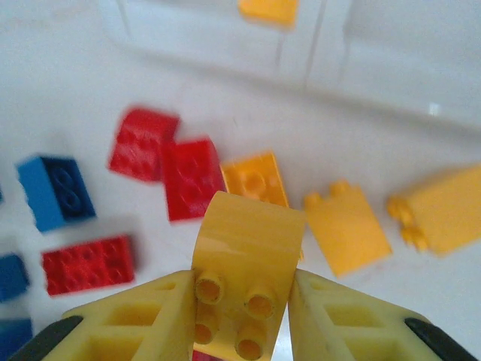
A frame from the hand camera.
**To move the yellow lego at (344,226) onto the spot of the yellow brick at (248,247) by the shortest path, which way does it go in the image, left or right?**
Left

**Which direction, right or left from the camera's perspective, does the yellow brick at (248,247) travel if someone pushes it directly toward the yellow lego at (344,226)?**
Right

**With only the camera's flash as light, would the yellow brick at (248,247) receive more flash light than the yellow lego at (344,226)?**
Yes

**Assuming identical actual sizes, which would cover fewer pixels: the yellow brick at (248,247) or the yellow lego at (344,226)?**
The yellow lego

